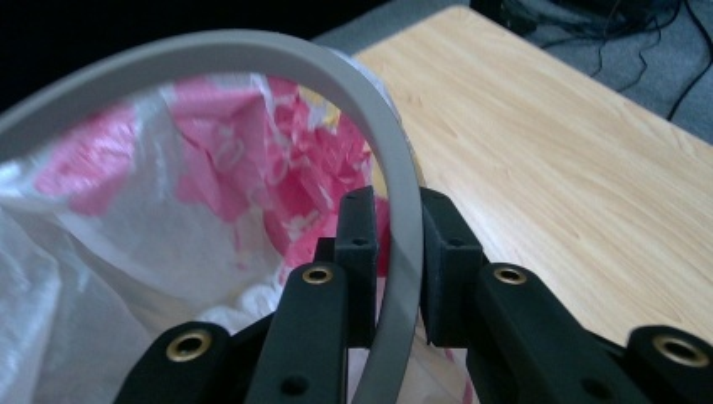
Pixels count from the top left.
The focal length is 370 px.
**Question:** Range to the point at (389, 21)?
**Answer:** Approx. 144.1 cm

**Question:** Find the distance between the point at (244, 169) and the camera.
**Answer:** Approx. 19.7 cm

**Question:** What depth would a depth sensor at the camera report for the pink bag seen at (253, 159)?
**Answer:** Approx. 19.1 cm

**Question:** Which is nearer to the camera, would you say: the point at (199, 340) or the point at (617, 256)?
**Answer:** The point at (199, 340)

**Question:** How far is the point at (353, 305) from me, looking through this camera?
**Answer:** Approx. 7.7 cm

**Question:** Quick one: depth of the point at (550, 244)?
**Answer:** Approx. 35.7 cm

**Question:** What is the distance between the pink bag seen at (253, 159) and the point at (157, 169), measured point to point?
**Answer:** Approx. 4.8 cm

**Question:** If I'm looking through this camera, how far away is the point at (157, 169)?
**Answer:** Approx. 18.4 cm

